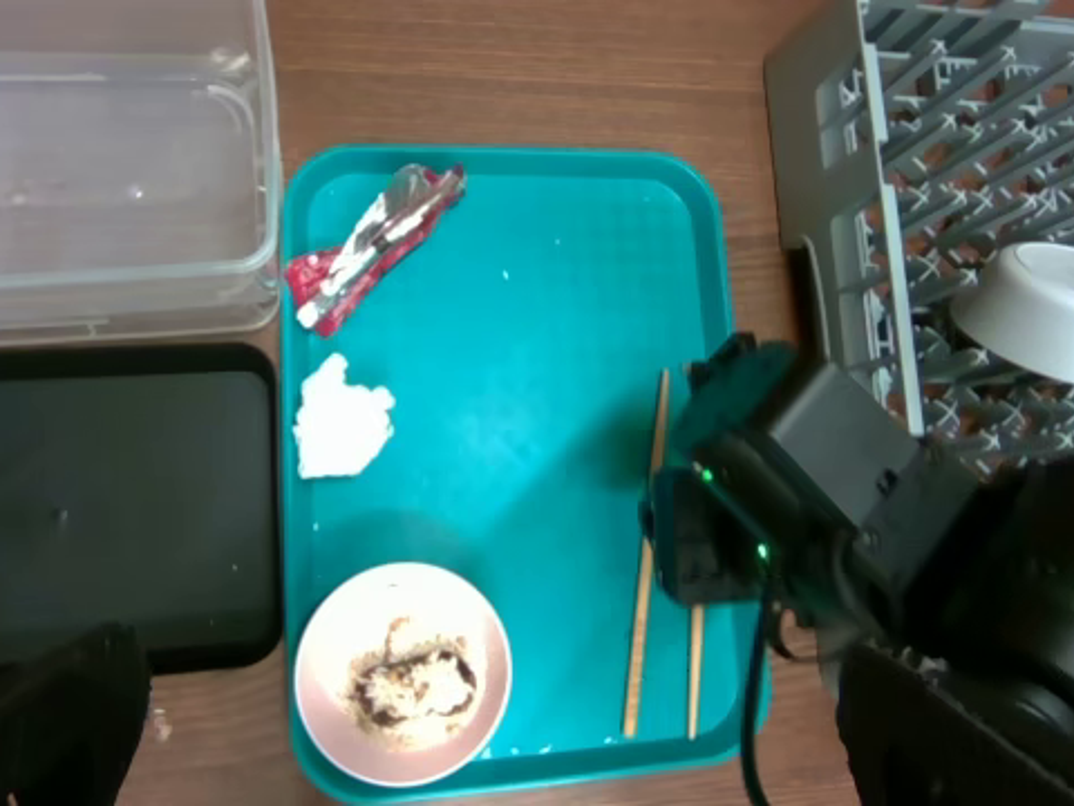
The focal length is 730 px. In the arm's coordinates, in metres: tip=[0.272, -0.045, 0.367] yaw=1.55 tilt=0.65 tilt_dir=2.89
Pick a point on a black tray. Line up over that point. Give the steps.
Black tray: pixel (30, 491)
Spot straight below the gripper: (391, 563)
Offset right in the image: about -0.214 m
Offset up in the image: about 0.038 m
Image right, in the arm's axes = (cos(yaw), sin(yaw)) = (cos(1.55), sin(1.55)) = (0.021, 1.000)
Image up, in the arm's axes = (-sin(yaw), cos(yaw)) = (-1.000, 0.021)
Move = offset right * image right + offset up * image up = -0.214 * (0.021, 1.000) + 0.038 * (-1.000, 0.021) = (-0.042, -0.213) m
New position = tip + move = (0.272, -0.045) + (-0.042, -0.213) = (0.230, -0.258) m
Distance to move = sqrt((-0.042)^2 + (-0.213)^2) = 0.217 m
Lined up to begin with (within 0.02 m)? 0.217 >= 0.02, so no
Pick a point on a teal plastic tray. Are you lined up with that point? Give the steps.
Teal plastic tray: pixel (556, 294)
Spot straight below the gripper: (391, 563)
Offset right in the image: about 0.107 m
Offset up in the image: about 0.181 m
Image right, in the arm's axes = (cos(yaw), sin(yaw)) = (cos(1.55), sin(1.55)) = (0.021, 1.000)
Image up, in the arm's axes = (-sin(yaw), cos(yaw)) = (-1.000, 0.021)
Move = offset right * image right + offset up * image up = 0.107 * (0.021, 1.000) + 0.181 * (-1.000, 0.021) = (-0.179, 0.111) m
New position = tip + move = (0.272, -0.045) + (-0.179, 0.111) = (0.093, 0.066) m
Distance to move = sqrt((-0.179)^2 + 0.111^2) = 0.211 m
Lined up (within 0.02 m)? 0.211 >= 0.02, so no
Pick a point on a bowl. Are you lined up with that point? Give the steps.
Bowl: pixel (401, 589)
Spot straight below the gripper: (391, 563)
Offset right in the image: about 0.007 m
Offset up in the image: about -0.016 m
Image right, in the arm's axes = (cos(yaw), sin(yaw)) = (cos(1.55), sin(1.55)) = (0.021, 1.000)
Image up, in the arm's axes = (-sin(yaw), cos(yaw)) = (-1.000, 0.021)
Move = offset right * image right + offset up * image up = 0.007 * (0.021, 1.000) + (-0.016) * (-1.000, 0.021) = (0.016, 0.007) m
New position = tip + move = (0.272, -0.045) + (0.016, 0.007) = (0.288, -0.038) m
Distance to move = sqrt(0.016^2 + 0.007^2) = 0.017 m
Lined up (within 0.02 m)? 0.017 < 0.02, so yes
